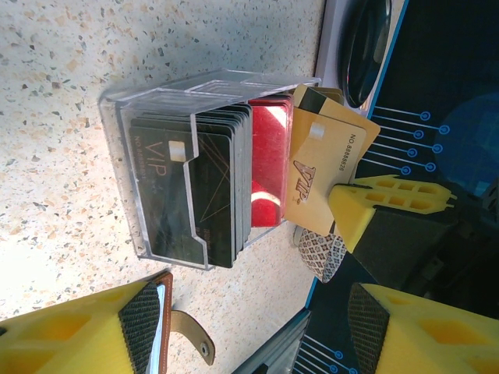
> Compared with the jaws, is the gold card located at column 323, row 167 on the left or the right?
Right.
> With 27 cm more along my pointing direction, would I still be short of the gold card located at column 323, row 167? True or false?
False.
